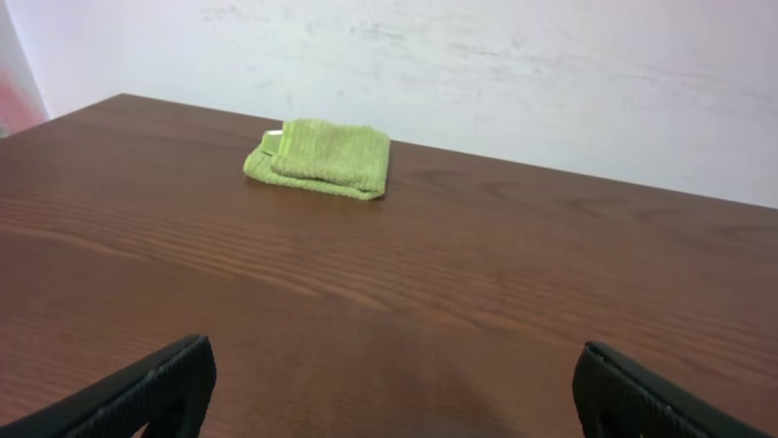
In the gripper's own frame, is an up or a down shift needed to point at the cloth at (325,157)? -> It's down in the gripper's frame.
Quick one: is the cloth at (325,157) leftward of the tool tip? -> Yes
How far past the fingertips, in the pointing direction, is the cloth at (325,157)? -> The cloth at (325,157) is 0.396 meters ahead.
